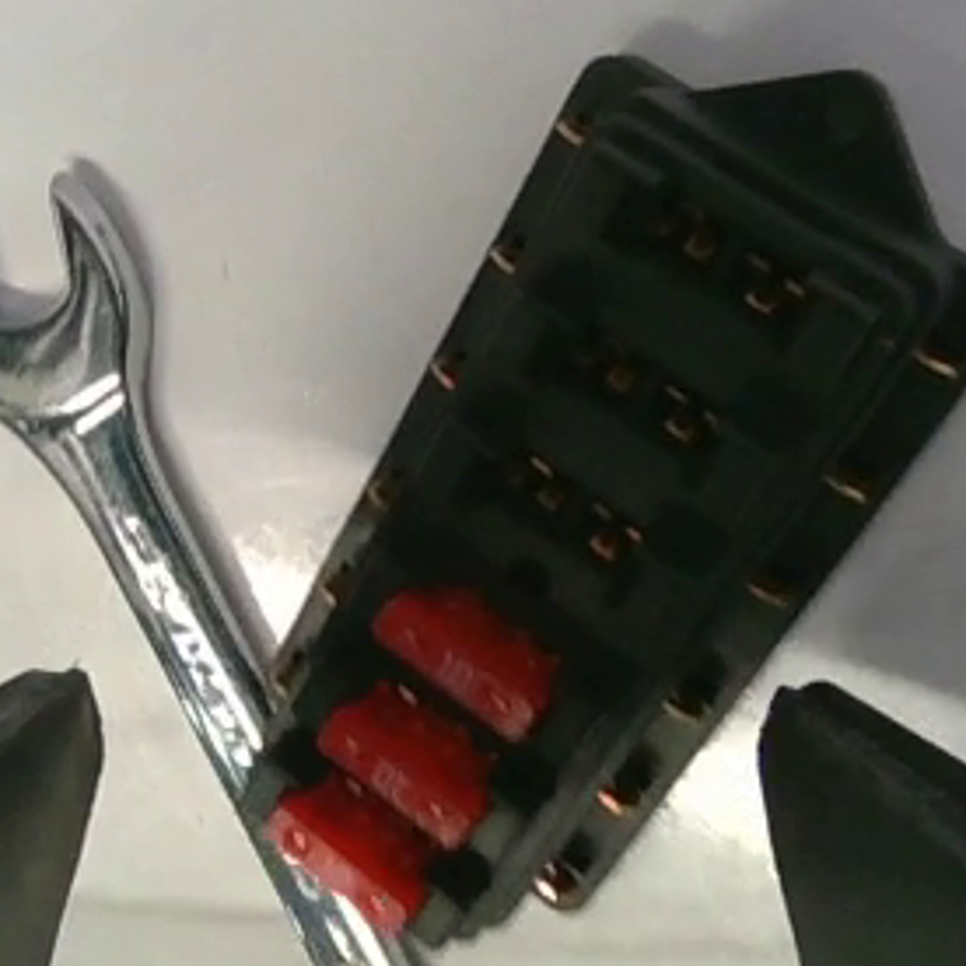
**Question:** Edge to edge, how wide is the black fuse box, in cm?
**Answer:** 4.8 cm

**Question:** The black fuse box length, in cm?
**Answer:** Roughly 10.5 cm.

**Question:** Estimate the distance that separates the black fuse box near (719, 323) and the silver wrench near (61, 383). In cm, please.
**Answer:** My estimate is 10.0 cm.

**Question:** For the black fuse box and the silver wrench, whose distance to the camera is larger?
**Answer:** I think the silver wrench.

